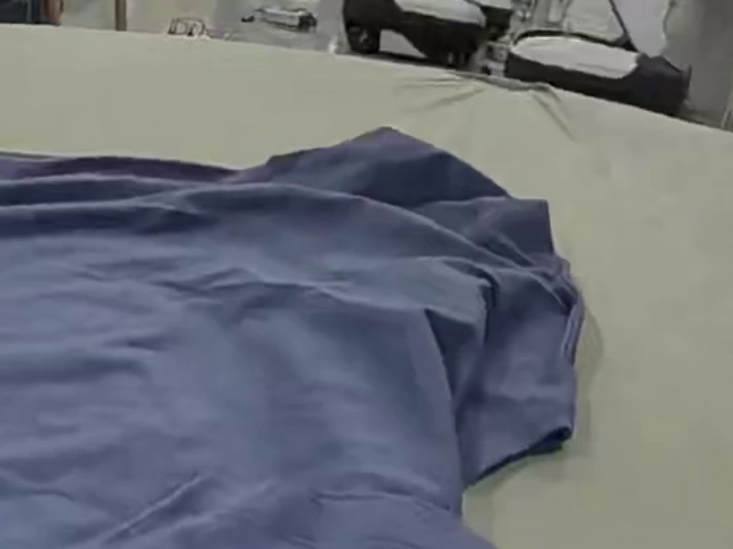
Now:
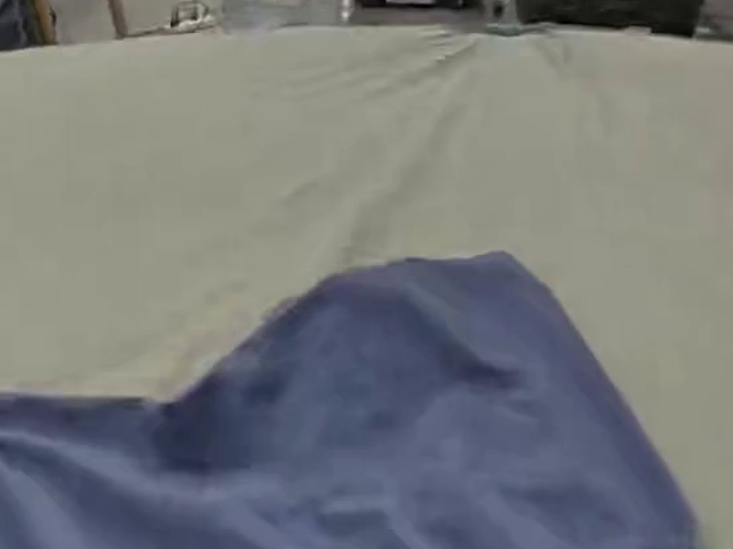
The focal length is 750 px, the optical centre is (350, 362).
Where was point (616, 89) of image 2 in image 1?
[607, 149]
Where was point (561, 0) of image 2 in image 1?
[552, 71]
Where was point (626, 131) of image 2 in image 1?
[615, 185]
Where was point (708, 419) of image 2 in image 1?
[684, 421]
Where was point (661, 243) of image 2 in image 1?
[644, 279]
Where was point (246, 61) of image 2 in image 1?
[262, 71]
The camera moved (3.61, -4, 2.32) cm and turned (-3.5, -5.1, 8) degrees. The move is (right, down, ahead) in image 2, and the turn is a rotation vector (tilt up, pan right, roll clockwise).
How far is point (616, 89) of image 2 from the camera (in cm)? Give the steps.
In image 1: (607, 149)
Lens distortion: too large to triangulate
Estimated depth ≈ 67.3 cm
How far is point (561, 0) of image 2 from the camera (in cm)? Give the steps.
In image 1: (552, 71)
Lens distortion: too large to triangulate
Estimated depth ≈ 244.3 cm
